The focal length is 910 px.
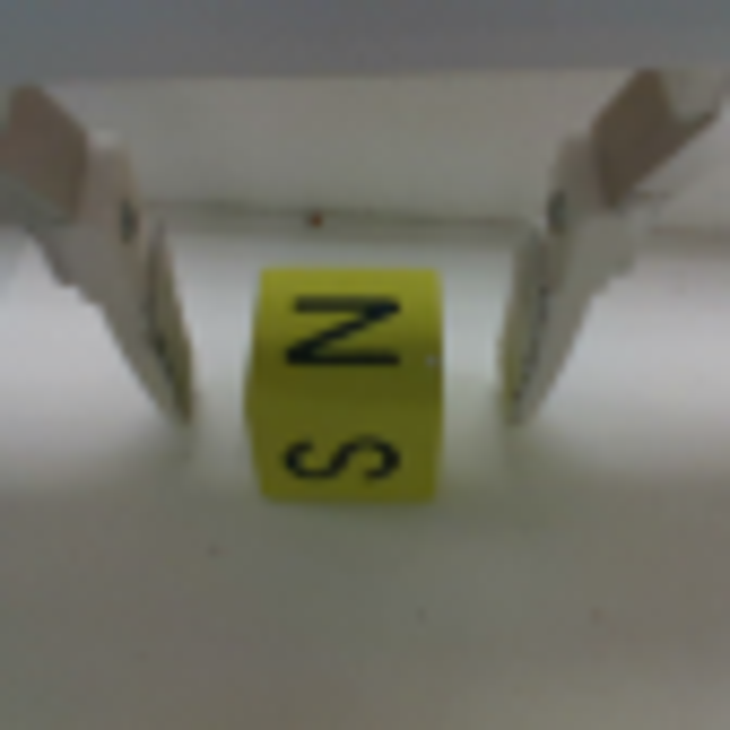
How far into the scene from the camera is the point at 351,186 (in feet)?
0.767

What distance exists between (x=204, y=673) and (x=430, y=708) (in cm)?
4.1

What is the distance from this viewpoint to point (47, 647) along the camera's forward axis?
0.168m

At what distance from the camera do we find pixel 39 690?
164mm

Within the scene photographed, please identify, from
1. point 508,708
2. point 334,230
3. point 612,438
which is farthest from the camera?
point 334,230

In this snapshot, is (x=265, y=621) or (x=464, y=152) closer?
(x=265, y=621)

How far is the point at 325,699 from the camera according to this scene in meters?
0.163

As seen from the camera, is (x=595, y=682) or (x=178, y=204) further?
(x=178, y=204)

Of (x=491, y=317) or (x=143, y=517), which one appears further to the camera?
(x=491, y=317)

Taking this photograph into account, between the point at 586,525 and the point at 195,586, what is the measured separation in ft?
0.255

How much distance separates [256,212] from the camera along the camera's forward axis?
0.784ft

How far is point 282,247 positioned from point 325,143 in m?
0.028

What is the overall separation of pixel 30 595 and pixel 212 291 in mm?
82

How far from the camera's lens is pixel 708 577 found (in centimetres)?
17.6

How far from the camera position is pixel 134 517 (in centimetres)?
18.5

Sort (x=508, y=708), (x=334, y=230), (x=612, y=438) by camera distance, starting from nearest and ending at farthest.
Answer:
1. (x=508, y=708)
2. (x=612, y=438)
3. (x=334, y=230)

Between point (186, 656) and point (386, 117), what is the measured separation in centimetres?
12.8

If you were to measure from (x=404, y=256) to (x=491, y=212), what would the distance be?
0.086 feet

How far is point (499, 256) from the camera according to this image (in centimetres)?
22.7

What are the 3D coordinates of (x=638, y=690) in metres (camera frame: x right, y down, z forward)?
(0.047, 0.058, 0.164)

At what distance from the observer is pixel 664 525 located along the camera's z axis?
0.183 m

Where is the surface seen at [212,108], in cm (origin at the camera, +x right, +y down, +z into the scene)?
(-3.8, -6.2, 22.0)

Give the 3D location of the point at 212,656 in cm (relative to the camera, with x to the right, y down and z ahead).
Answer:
(-2.9, 5.3, 16.8)
